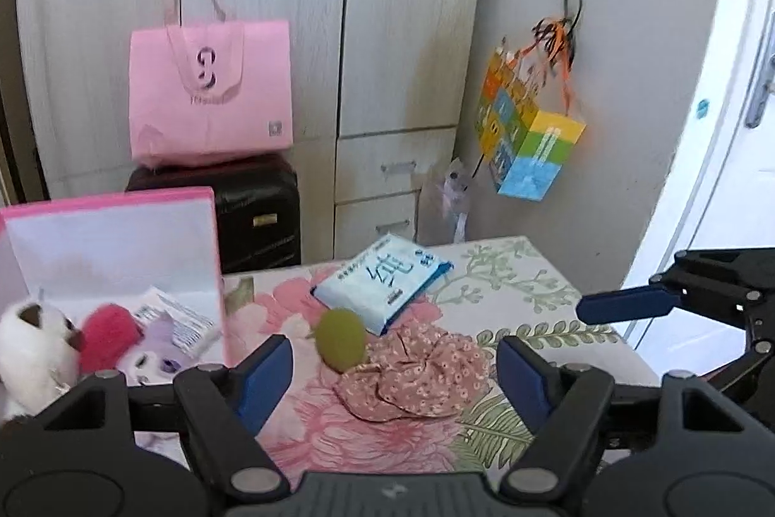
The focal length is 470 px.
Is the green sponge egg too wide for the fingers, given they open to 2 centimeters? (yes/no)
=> Yes
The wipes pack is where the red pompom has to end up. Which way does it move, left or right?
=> Right
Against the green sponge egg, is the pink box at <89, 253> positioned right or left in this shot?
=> Left
